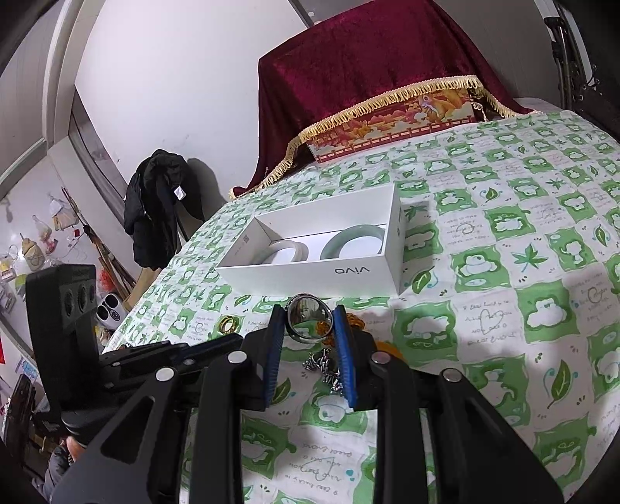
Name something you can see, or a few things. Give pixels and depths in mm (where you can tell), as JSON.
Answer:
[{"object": "box", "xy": [322, 271], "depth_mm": 182}, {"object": "steel ring", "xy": [309, 317]}]

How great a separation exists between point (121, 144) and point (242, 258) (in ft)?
5.232

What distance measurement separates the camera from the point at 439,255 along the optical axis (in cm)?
17.6

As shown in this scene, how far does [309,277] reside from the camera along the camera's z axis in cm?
19.4

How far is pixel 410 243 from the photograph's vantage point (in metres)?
0.203

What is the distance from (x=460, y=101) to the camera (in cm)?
32.9

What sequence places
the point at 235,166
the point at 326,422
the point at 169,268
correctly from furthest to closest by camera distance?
the point at 235,166
the point at 169,268
the point at 326,422

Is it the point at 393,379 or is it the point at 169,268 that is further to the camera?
the point at 169,268

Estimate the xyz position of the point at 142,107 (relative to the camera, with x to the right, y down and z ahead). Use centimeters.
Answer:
(-88.1, -78.2, 85.7)

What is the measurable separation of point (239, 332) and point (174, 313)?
0.162 meters

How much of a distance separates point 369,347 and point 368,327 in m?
0.077

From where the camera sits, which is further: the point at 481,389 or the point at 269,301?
the point at 269,301

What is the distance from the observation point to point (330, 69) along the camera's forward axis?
384 millimetres

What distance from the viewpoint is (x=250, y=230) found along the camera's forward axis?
300 mm

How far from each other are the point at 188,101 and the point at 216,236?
0.767m

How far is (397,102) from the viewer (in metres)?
0.385

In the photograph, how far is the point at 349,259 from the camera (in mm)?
162

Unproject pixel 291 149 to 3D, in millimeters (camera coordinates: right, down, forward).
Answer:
(-41, -272, 581)
